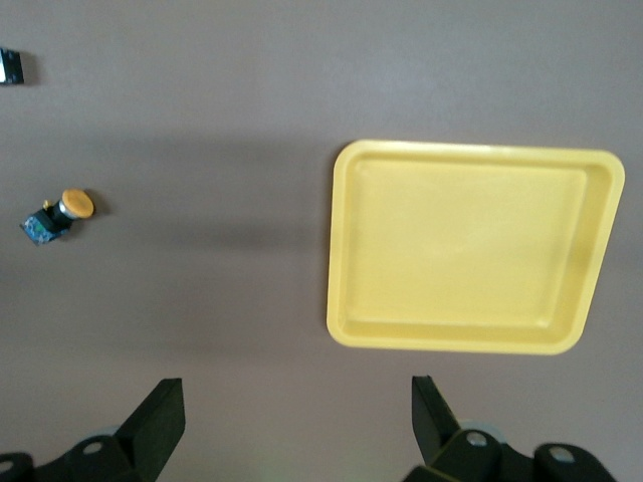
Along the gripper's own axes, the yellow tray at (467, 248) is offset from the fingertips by 19.8 cm right, 1.3 cm up and 33.6 cm forward.
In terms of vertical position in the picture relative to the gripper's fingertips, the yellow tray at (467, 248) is further up.
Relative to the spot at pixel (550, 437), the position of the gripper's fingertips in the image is higher.
